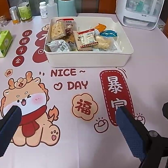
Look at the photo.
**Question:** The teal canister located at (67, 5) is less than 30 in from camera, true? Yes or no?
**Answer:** yes

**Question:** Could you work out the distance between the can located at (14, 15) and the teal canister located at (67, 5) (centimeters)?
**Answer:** Looks like 32.6 cm.

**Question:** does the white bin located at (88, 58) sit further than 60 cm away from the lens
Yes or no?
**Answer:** no

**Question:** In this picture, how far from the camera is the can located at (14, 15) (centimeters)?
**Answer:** About 57.2 cm.

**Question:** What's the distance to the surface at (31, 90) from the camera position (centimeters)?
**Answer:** It's 40.0 cm away.

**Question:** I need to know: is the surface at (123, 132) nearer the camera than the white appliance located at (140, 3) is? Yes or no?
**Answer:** yes

